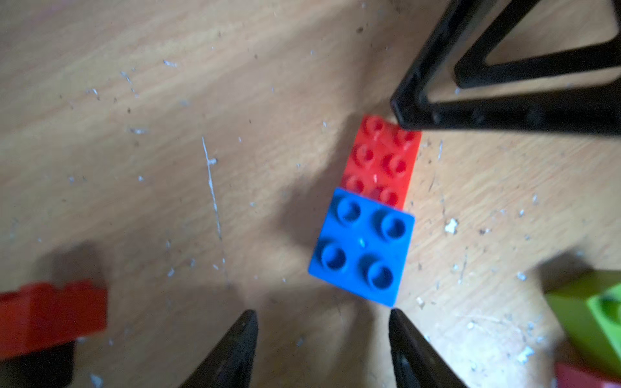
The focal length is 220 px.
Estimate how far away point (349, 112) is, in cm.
13.7
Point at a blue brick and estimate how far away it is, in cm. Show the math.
Pixel: (363, 243)
Edge pixels: (321, 232), (405, 261)
Apparent size = √((405 - 321)² + (261 - 232)²) = 89 px
Physical size ≈ 3.3 cm
Depth = focal length · physical size / apparent size = 220 · 3.3 / 89 = 8.2 cm
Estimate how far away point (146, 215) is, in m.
0.123
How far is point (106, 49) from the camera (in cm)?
15.5
